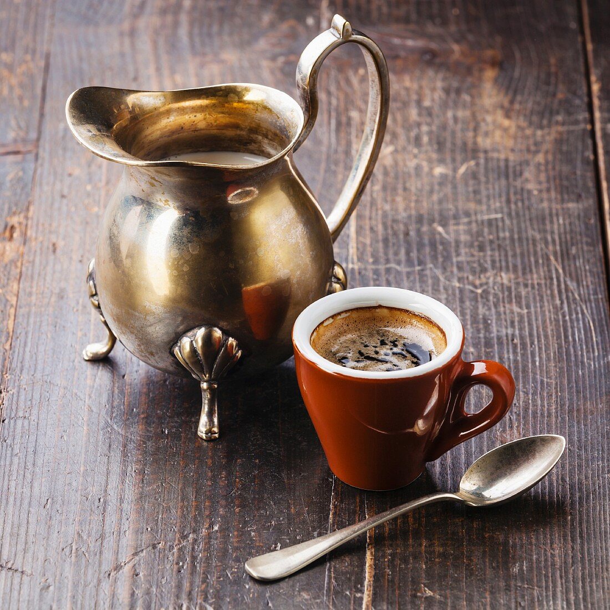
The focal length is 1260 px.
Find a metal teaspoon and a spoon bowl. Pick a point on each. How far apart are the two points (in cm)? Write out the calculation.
Metal teaspoon: at (474, 490), depth: about 48.2 cm
Spoon bowl: at (511, 469), depth: about 48.7 cm
Offset in the image plane: about 1.6 cm
Depth offset = 48.7 - 48.2 = 0.5 cm
Distance = sqrt(offset in the image plane^2 + depth offset^2) = sqrt(1.6^2 + 0.5^2) = 1.7 cm
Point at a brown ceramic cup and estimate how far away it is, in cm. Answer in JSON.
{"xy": [392, 402], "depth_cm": 45.6}
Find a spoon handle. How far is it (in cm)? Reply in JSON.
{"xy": [328, 543], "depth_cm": 46.1}
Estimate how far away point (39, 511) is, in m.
0.483
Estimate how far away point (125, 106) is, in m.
0.512
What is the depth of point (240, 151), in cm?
54.5
